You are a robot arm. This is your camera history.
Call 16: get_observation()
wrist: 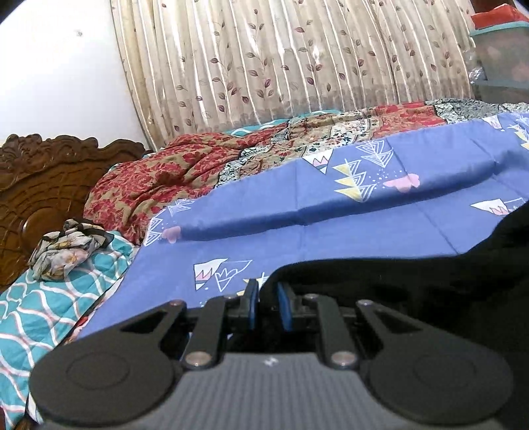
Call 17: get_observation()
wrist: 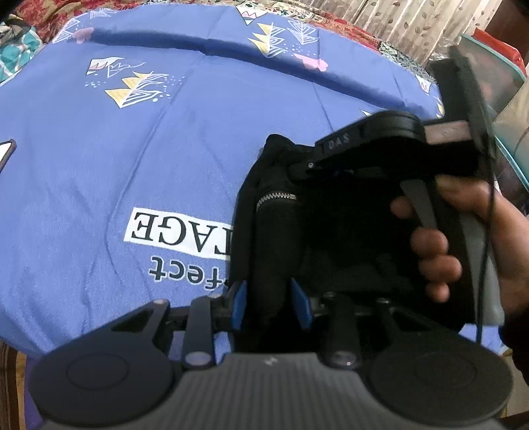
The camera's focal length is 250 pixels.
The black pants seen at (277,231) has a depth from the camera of 17 cm.
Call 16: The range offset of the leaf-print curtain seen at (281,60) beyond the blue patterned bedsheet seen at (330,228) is 56 cm.
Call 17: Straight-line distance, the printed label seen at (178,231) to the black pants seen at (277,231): 8 cm.
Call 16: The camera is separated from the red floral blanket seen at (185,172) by 83 cm.
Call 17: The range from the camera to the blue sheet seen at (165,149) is 23 cm.
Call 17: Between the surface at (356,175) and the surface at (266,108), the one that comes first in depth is the surface at (356,175).
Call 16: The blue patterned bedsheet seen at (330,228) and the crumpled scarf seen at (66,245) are 64 cm apart.
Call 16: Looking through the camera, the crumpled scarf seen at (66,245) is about 46 cm away.
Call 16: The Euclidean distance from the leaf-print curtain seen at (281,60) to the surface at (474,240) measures 117 cm.
